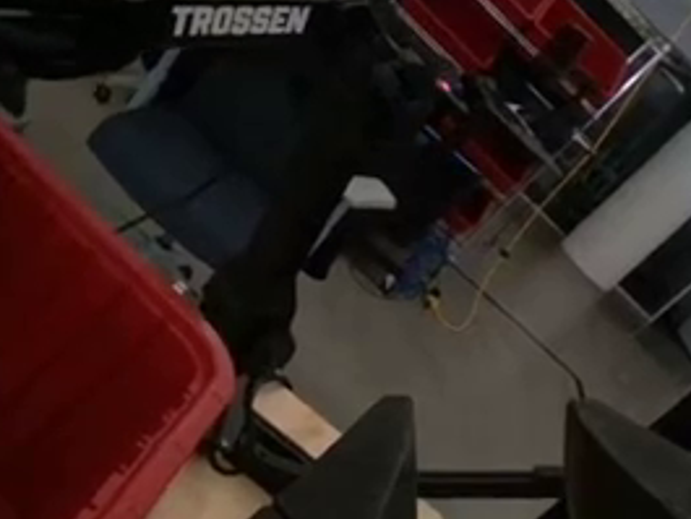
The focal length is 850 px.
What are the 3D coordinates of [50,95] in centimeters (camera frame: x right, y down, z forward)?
(-105.5, -58.9, 316.2)

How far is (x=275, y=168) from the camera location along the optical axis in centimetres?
235.3

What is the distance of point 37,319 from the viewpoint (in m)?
0.573

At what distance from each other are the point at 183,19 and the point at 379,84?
0.158 metres

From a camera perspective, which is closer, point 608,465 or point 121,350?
point 608,465

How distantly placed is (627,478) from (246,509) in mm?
759

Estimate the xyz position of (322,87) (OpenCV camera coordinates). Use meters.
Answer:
(-0.016, -0.126, 0.631)

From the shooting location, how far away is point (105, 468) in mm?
583

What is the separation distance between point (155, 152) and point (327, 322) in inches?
55.75

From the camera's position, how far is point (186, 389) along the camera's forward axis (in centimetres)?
55.3

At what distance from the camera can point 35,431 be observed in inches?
23.31

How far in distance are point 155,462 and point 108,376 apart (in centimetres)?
13.5

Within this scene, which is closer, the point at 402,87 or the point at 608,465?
the point at 608,465

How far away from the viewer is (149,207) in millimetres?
2096

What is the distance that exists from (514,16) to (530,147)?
2.949ft

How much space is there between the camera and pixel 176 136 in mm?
2312

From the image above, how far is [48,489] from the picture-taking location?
59.9cm

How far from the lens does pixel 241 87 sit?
231.3cm

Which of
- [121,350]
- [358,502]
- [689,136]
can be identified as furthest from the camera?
[689,136]

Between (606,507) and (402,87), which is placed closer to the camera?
(606,507)

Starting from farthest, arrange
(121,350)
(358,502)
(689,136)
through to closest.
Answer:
(689,136) > (121,350) > (358,502)

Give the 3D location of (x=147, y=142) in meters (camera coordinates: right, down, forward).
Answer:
(-0.498, -0.296, 2.208)

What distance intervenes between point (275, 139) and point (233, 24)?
1.814 metres
